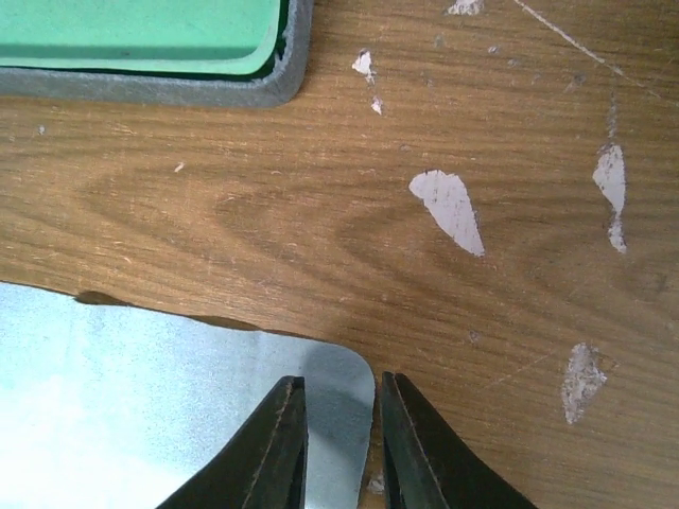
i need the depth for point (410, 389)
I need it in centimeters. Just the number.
8.3

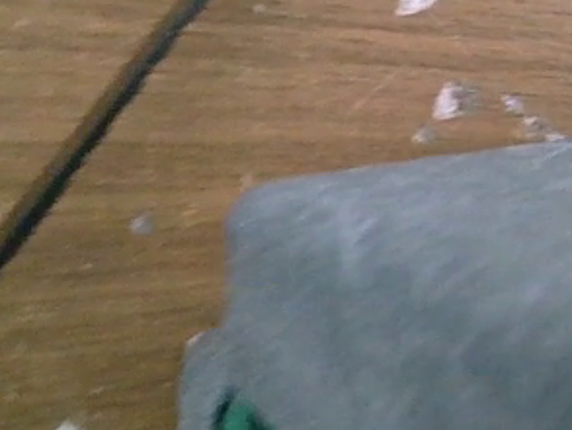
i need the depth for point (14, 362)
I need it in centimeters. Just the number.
8.6

